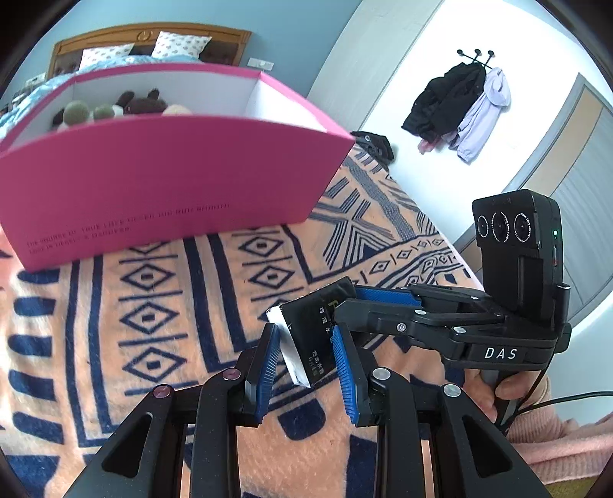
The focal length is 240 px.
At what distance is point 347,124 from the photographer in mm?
1738

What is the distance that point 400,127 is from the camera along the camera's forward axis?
4.569ft

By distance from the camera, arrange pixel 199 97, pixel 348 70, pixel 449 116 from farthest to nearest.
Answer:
1. pixel 348 70
2. pixel 449 116
3. pixel 199 97

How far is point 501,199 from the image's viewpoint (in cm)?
11.0

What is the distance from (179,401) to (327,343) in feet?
0.29

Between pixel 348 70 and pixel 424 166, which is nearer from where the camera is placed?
pixel 424 166

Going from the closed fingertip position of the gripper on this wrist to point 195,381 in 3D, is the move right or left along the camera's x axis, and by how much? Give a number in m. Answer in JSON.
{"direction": "left", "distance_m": 0.068}

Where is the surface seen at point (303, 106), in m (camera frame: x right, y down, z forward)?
(-0.006, -0.182, 0.217)

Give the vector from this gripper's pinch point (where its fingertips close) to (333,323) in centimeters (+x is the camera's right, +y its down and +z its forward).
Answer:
(1.5, -0.3, 0.5)

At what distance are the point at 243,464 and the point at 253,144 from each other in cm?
20.0

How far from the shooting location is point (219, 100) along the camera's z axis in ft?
0.88

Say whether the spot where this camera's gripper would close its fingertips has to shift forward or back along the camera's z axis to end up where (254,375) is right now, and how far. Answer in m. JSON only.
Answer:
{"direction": "back", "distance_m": 0.053}

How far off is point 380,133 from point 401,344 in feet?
5.91

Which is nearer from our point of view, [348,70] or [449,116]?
[449,116]

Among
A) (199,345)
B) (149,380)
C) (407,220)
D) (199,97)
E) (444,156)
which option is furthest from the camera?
(444,156)

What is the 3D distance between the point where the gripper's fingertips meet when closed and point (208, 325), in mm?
69

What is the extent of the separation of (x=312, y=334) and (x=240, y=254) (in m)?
0.10

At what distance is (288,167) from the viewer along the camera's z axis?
171 millimetres

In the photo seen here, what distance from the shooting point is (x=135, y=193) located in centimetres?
11.5

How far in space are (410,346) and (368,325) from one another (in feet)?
0.39

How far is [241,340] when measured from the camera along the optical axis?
151 millimetres

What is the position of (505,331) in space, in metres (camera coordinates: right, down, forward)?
(0.111, 0.034, 0.095)

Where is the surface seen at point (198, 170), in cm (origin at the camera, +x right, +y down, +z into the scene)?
(-7.1, -6.5, 13.1)

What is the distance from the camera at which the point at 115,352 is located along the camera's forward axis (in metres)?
0.10

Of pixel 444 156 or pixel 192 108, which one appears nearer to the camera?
pixel 192 108

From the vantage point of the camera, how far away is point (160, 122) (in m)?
0.09

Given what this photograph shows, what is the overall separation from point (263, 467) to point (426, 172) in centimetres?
166.9
